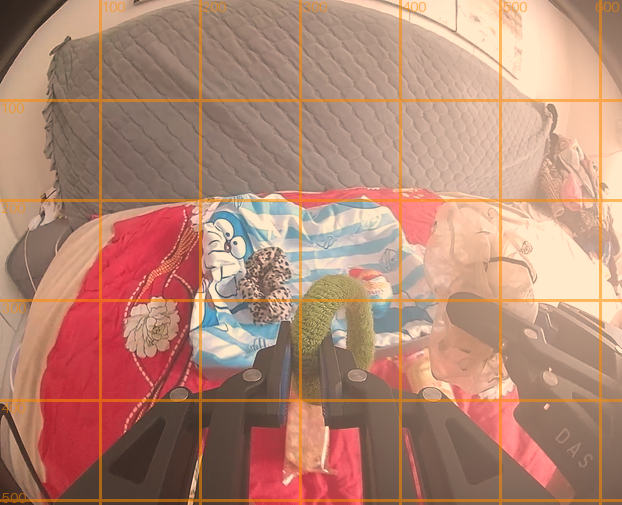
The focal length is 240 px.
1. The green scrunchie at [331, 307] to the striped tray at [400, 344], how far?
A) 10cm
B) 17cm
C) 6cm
B)
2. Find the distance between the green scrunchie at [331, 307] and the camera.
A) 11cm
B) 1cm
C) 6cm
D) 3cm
A)
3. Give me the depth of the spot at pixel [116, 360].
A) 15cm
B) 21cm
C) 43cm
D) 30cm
B)
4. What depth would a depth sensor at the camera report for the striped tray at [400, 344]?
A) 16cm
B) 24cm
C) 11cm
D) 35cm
B)
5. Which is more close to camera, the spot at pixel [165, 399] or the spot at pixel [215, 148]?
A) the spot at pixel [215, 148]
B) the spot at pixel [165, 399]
B)
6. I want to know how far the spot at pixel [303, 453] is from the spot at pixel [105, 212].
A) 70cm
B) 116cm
A)
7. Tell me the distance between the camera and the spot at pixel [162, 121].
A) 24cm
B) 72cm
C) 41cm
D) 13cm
C)
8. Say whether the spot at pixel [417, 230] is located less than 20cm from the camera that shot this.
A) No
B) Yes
A)
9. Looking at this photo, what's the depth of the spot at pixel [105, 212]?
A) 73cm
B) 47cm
B)
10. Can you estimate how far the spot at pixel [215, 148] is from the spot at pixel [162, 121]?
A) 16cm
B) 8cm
A)
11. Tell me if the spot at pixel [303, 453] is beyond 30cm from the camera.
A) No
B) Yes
A)
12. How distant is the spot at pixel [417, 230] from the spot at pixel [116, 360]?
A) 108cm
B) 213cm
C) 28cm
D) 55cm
D)
